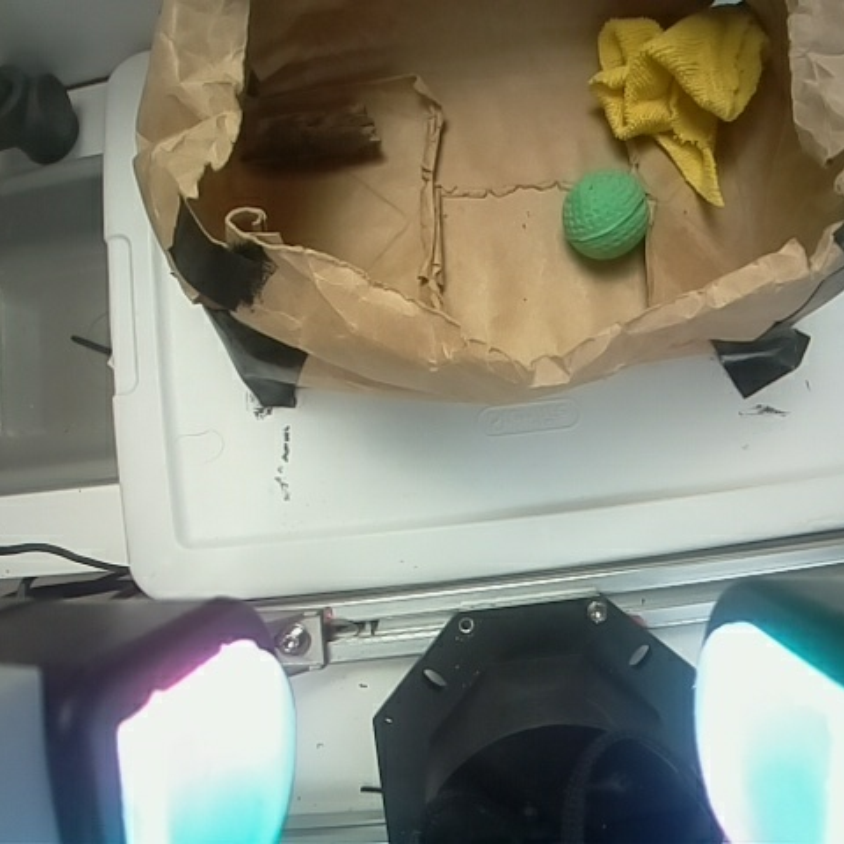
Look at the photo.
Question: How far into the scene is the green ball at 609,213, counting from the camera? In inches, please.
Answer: 10.0

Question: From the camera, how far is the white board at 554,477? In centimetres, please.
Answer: 28.4

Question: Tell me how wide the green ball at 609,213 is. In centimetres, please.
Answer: 3.9

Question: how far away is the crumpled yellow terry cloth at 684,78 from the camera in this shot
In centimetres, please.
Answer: 25.1

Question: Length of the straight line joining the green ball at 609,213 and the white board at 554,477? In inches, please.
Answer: 4.9

